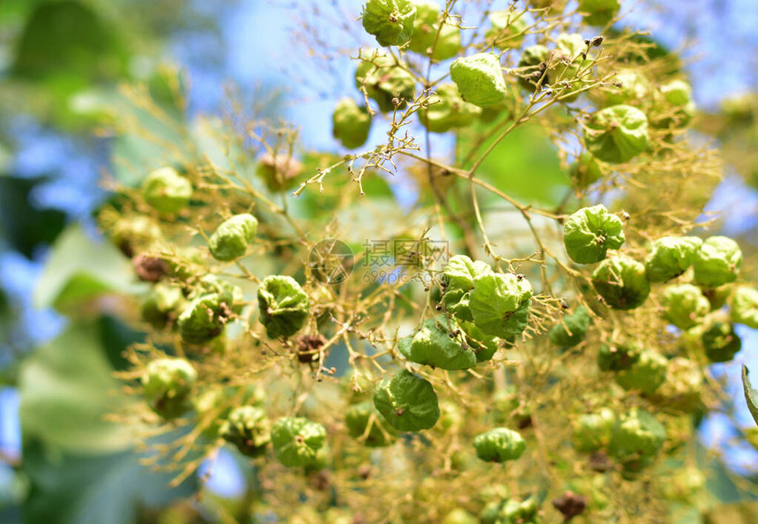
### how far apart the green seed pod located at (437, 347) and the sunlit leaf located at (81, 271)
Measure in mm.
345

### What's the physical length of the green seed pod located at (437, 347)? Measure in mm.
30

